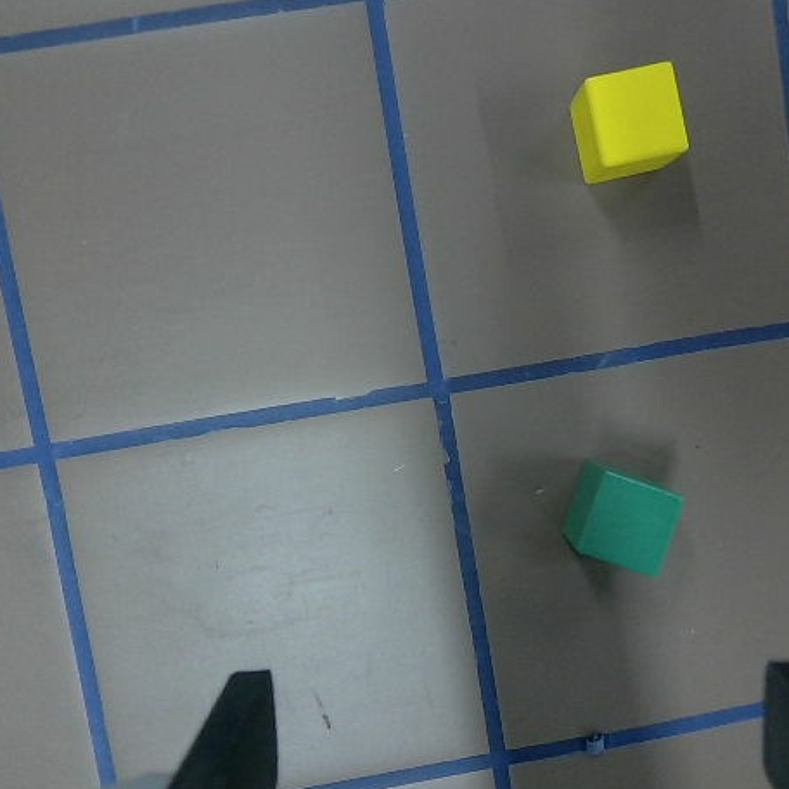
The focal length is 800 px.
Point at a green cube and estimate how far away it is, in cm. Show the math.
Position in the image: (622, 521)
Endpoints: (607, 561), (634, 480)
Size in the image = sqrt((634 - 607)**2 + (561 - 480)**2) = 85 px
Actual size ~ 4.7 cm
Depth = focal length * actual size / size in the image = 800 * 4.7 / 85 = 44.2 cm
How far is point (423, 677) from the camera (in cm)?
49.8
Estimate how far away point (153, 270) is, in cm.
47.4
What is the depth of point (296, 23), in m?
0.471
